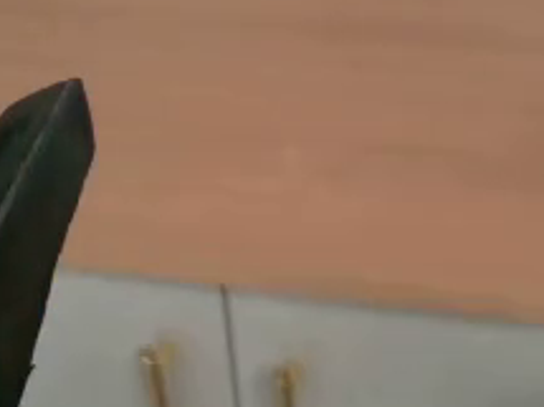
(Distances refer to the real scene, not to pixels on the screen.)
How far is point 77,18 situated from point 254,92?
18.4 centimetres

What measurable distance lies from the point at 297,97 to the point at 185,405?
0.726ft

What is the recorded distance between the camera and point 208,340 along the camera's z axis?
513 mm

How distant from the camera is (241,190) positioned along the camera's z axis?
493 mm

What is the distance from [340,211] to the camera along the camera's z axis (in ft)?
1.557

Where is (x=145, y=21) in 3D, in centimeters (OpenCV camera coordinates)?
(-9.9, -14.5, 65.9)

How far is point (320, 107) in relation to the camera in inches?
21.84

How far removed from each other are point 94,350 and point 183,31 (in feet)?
0.820

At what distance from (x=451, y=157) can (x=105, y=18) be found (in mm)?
314

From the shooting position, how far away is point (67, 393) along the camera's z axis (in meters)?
0.587

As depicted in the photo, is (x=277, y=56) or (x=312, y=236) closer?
(x=312, y=236)

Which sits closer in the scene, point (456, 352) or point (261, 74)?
point (456, 352)

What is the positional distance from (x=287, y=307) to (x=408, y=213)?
8.7cm

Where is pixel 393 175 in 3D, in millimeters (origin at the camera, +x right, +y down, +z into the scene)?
(74, -17, 497)

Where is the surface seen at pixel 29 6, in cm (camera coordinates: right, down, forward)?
(-19.7, -16.2, 68.5)

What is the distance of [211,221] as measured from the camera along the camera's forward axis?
0.474 metres

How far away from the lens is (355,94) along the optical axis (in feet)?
1.860

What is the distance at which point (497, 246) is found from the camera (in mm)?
447

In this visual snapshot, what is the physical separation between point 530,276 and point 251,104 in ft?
0.736

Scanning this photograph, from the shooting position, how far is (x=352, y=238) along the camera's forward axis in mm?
458
